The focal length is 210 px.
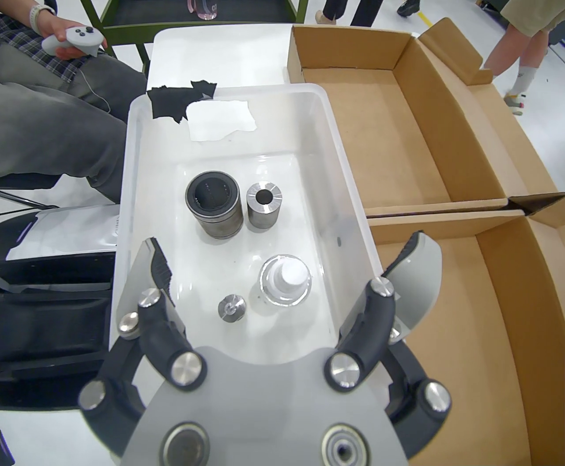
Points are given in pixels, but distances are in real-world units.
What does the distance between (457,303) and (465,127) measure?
0.233 meters

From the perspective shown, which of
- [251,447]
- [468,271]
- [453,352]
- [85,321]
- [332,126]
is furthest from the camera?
[85,321]

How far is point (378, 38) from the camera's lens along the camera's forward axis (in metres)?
0.328

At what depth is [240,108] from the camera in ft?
0.744

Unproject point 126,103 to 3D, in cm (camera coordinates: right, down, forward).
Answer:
(-35.3, -29.1, 48.6)

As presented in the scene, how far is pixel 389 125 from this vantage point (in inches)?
13.14

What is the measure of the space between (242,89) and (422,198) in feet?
0.905

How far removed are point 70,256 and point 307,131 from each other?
56.3 cm

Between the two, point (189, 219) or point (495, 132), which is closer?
point (189, 219)

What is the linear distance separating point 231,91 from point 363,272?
0.698 feet

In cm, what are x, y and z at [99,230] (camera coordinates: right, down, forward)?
(-40.4, 1.1, 47.8)

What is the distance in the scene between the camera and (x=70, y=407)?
14.83 inches

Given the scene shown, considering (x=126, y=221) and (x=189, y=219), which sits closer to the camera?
(x=126, y=221)

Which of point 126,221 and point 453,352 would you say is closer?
point 126,221

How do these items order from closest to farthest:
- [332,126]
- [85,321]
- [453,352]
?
[332,126] → [453,352] → [85,321]

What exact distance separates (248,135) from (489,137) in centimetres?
35.4

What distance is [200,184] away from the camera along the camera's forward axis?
20.8 cm

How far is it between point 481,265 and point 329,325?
8.98 inches

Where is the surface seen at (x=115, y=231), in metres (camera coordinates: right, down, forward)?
(-0.363, 0.014, 0.476)

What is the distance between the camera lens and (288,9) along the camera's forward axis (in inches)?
29.30

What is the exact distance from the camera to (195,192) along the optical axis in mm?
204

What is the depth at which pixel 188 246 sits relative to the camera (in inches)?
9.96

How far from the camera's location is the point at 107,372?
7.2 cm
